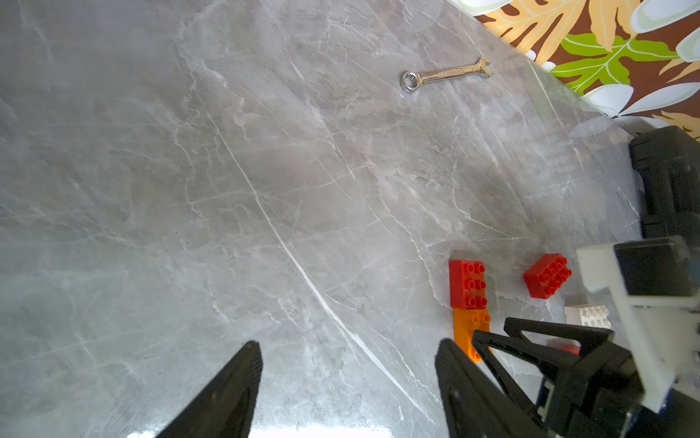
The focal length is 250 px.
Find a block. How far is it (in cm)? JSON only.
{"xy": [545, 277], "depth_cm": 31.3}
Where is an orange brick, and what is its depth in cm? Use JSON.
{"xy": [470, 320], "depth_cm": 25.5}
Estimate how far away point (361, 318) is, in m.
0.231
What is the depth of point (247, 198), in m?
0.210
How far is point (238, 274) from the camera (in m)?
0.197
